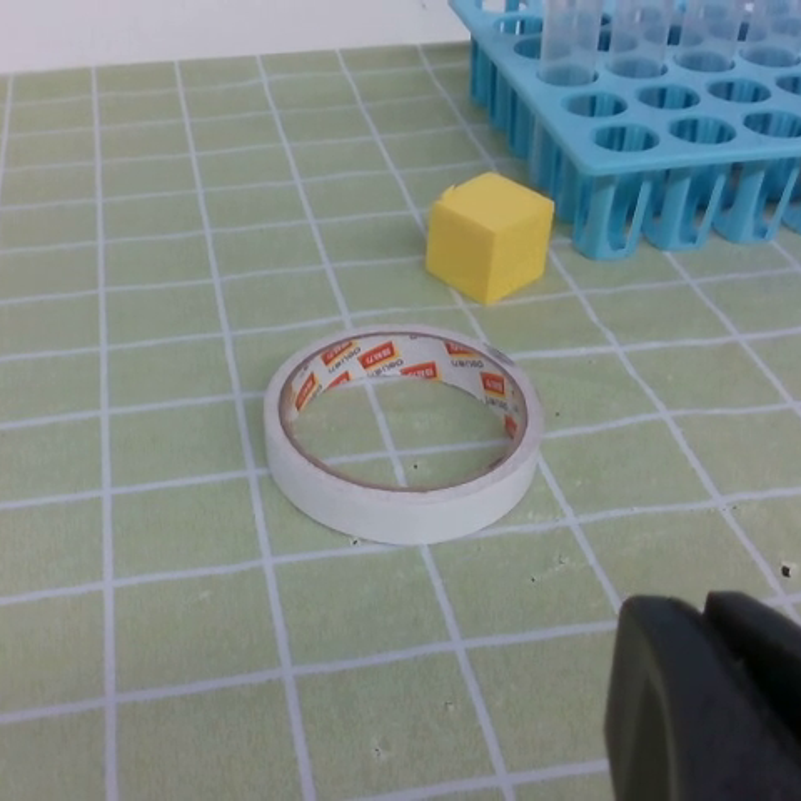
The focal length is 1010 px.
To widen the gap between the test tube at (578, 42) and the tape roll by moving only the tape roll, should it be shoved left or right in the image?
Options: right | left
left
Explaining to a person looking back at the camera: is the test tube on their left or right relative to the tape roll?
Options: left | right
left
Which way should the wrist camera pan, right or left, to push the blue plastic rack at (681, 154) out of the image soonest?
Options: right | left
left
